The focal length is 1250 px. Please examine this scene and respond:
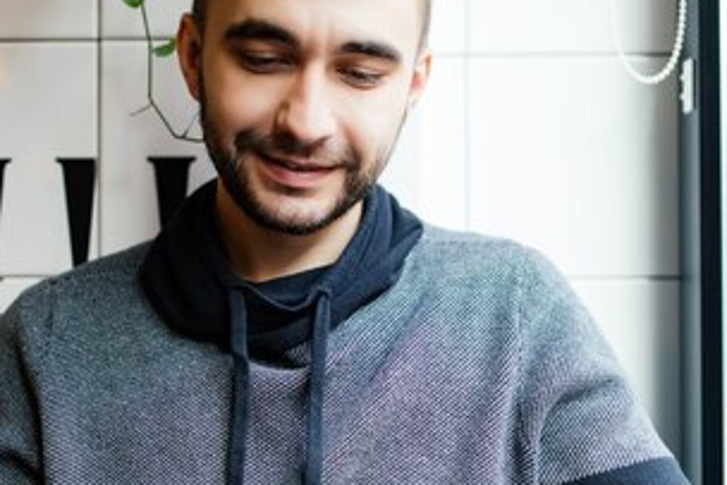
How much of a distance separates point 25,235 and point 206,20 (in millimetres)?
507

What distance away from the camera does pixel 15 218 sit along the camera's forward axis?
67.5 inches

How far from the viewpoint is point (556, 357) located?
1362mm

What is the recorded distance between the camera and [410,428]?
1.34m

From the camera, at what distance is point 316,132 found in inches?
50.5

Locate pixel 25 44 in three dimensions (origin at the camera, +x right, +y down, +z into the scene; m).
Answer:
(-0.47, -0.27, 1.73)

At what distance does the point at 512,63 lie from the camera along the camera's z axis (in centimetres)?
176

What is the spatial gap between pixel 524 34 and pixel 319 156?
1.86 ft

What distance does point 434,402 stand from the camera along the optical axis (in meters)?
1.35

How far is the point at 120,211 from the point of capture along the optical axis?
5.63ft

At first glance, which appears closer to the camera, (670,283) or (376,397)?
(376,397)

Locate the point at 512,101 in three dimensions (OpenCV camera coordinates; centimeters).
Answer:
(21, -20, 176)

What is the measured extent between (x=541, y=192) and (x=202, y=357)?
59cm

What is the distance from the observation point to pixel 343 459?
4.38 feet

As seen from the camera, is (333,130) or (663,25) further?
(663,25)

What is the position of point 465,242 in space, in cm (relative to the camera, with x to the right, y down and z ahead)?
(12, 0, 149)

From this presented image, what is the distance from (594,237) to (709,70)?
0.88ft

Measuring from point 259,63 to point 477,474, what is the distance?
0.49m

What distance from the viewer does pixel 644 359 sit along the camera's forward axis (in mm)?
1747

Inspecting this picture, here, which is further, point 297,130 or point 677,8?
point 677,8

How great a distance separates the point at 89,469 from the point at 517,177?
28.9 inches
